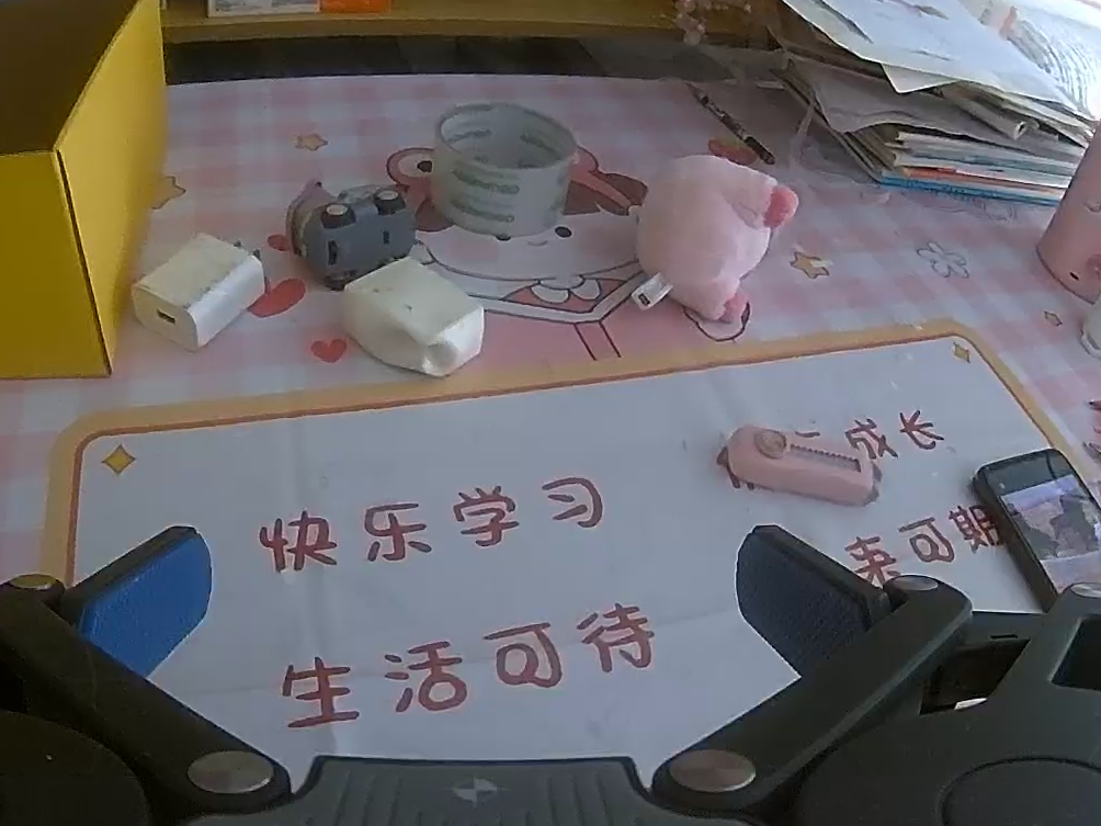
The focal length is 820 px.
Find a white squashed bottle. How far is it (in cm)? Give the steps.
Location: (416, 317)
Edge pixels: (354, 281), (471, 359)
Apparent span = √((471 − 354)² + (359 − 281)²) = 141 px
True span ≈ 6.3 cm
Depth = focal length × true span / apparent span = 820 × 6.3 / 141 = 36.6 cm
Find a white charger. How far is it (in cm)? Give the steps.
Location: (199, 290)
Edge pixels: (150, 331), (246, 250)
Apparent span = √((246 − 150)² + (331 − 250)²) = 126 px
True span ≈ 6.1 cm
Depth = focal length × true span / apparent span = 820 × 6.1 / 126 = 39.7 cm
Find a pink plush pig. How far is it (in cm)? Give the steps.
Location: (701, 240)
Edge pixels: (672, 298), (738, 163)
Apparent span = √((738 − 672)² + (298 − 163)²) = 150 px
True span ≈ 7.8 cm
Depth = focal length × true span / apparent span = 820 × 7.8 / 150 = 42.6 cm
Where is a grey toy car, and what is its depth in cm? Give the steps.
Location: (352, 235)
Edge pixels: (298, 253), (403, 196)
Apparent span = √((403 − 298)² + (253 − 196)²) = 119 px
True span ≈ 6.0 cm
Depth = focal length × true span / apparent span = 820 × 6.0 / 119 = 41.3 cm
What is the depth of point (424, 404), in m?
0.361
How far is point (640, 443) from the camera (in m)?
0.355
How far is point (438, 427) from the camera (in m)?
0.351
